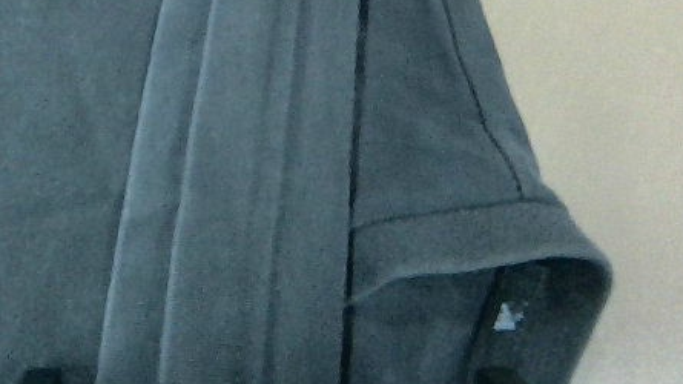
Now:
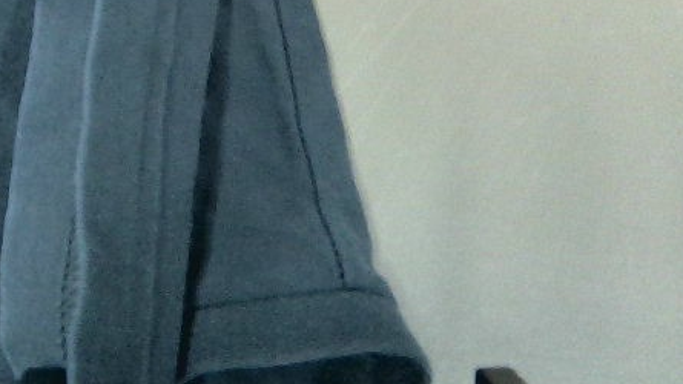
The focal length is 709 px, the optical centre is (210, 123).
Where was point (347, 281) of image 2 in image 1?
[524, 193]
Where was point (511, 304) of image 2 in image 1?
[660, 218]
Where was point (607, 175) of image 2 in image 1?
out of view
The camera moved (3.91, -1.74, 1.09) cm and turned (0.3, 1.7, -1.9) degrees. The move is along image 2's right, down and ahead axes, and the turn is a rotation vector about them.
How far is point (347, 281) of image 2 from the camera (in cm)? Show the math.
Same point in image 1: (524, 193)
Lens distortion: small
With the camera's turn undone = (524, 193) rotated by (-0.3, -1.7, 1.9) degrees = (497, 206)
Shift in x = 497 − 347 = 150 px
Pixels from centre = 497 − 210 = 287 px
Depth = (focal length × move right − pixels from centre × move ahead) / shift = (709 × 3.91 − 287 × 1.09) / 150 = (2772.19 − 312.83) / 150 = 2459.36 / 150 = 16.4 cm
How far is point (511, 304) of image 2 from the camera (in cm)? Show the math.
Same point in image 1: (660, 218)
Lens distortion: small
With the camera's turn undone = (660, 218) rotated by (-0.3, -1.7, 1.9) degrees = (628, 234)
Shift in x = 628 − 511 = 117 px
Pixels from centre = 628 − 210 = 418 px
Depth = (focal length × move right − pixels from centre × move ahead) / shift = (709 × 3.91 − 418 × 1.09) / 117 = (2772.19 − 455.62) / 117 = 2316.57 / 117 = 19.8 cm
